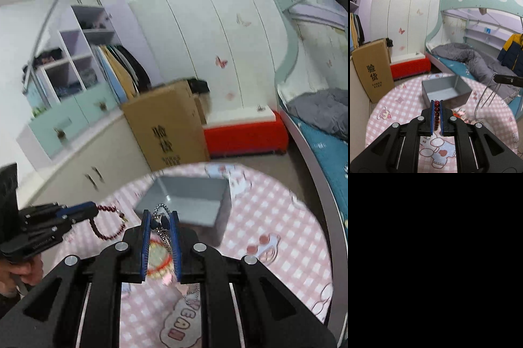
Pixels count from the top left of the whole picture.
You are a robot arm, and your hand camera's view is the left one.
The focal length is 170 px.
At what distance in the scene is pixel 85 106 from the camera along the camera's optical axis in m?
0.924

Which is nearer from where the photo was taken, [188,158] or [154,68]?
[188,158]

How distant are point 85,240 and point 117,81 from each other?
1.196 m

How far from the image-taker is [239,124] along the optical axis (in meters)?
1.286

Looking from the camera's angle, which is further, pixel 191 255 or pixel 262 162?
pixel 262 162

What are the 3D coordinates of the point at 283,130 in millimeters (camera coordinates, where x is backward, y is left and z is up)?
(-1146, -943, 366)

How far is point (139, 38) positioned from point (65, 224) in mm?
1723

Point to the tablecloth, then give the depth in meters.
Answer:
(280, 214), 0.238 meters

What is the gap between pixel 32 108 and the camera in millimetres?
798

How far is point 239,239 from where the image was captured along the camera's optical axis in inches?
9.31

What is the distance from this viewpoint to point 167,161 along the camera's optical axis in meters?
1.298

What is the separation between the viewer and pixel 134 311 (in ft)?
0.596

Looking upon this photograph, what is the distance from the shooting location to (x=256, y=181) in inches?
12.19

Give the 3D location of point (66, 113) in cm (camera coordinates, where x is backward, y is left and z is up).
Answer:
(-79.2, 63.9, 37.0)

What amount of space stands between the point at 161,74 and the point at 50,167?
52.71 inches

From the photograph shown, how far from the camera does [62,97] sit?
768 mm

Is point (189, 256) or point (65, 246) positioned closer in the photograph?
point (189, 256)

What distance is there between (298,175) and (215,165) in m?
1.147
